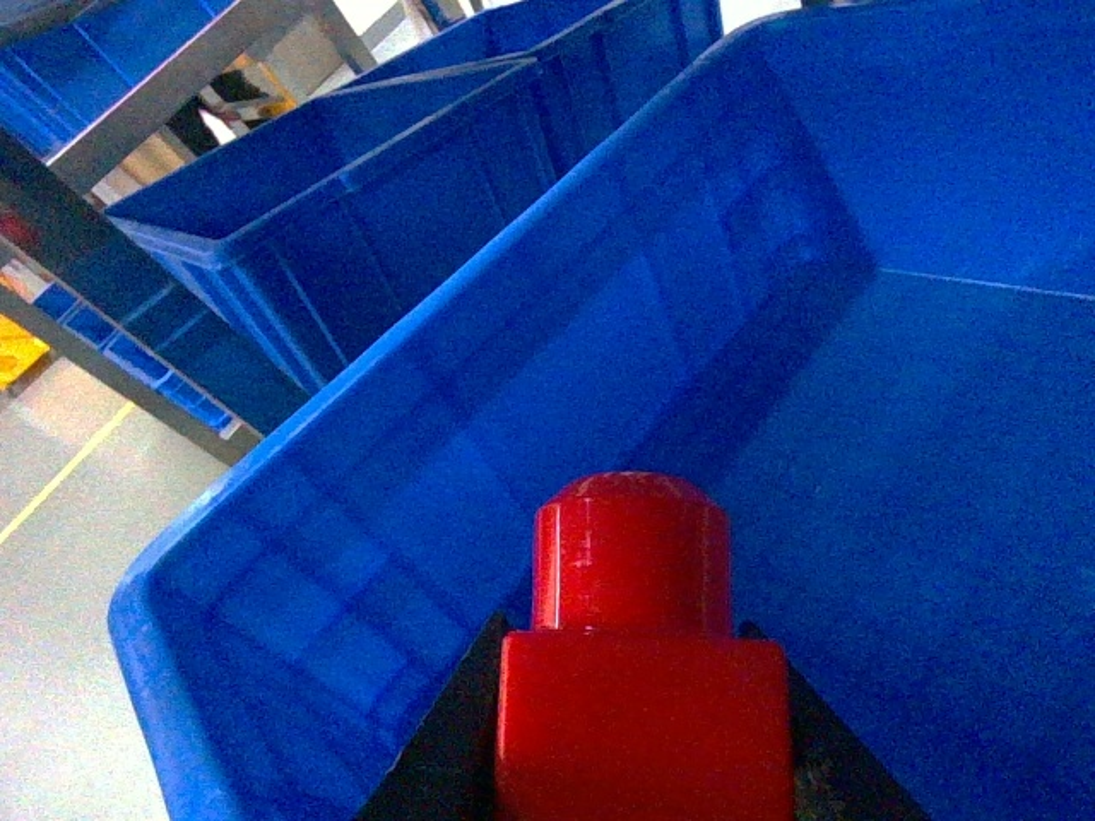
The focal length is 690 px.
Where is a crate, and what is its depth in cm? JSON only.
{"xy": [804, 298], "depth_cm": 41.0}
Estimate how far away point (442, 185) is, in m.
0.595
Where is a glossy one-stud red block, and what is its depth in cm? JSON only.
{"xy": [640, 714], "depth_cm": 7.2}
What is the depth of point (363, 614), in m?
0.303
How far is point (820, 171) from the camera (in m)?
0.415
